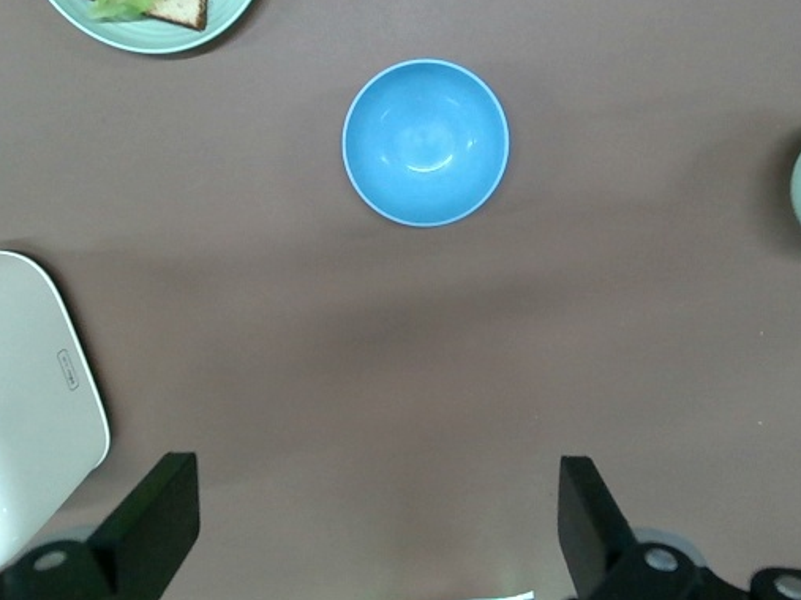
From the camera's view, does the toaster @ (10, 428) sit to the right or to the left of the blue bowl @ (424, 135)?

Left

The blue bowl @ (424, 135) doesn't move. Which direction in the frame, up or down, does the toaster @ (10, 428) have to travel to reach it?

Up

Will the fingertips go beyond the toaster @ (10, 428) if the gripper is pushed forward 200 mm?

Nope

